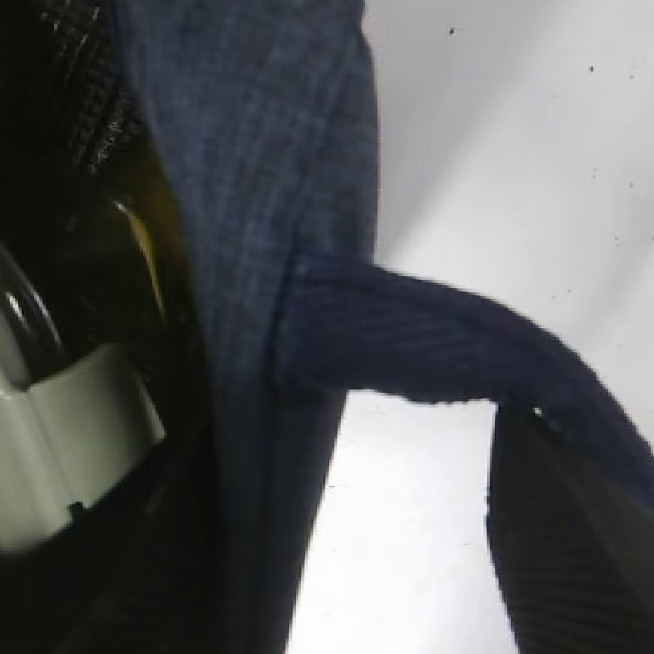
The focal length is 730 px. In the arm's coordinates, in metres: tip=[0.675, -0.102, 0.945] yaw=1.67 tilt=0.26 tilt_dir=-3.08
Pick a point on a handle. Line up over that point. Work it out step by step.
Handle: pixel (481, 346)
Going straight down, the gripper lands at: (346, 306)
Offset right in the image ≈ 0.016 m
Offset up in the image ≈ 0.023 m (as if seen from straight overhead; perspective puts the point's pixel below the landing spot)
Image right, in the arm's axes = (cos(yaw), sin(yaw)) = (cos(1.67), sin(1.67)) = (-0.099, 0.995)
Image up, in the arm's axes = (-sin(yaw), cos(yaw)) = (-0.995, -0.099)
Move = offset right × image right + offset up × image up = 0.016 × (-0.099, 0.995) + 0.023 × (-0.995, -0.099) = (-0.024, 0.014) m
Target = tip + move = (0.675, -0.102) + (-0.024, 0.014) = (0.651, -0.088) m
Distance to move = √((-0.024)² + 0.014²) = 0.028 m
Already lined up (within 0.02 m)? 0.028 ≥ 0.02, so no
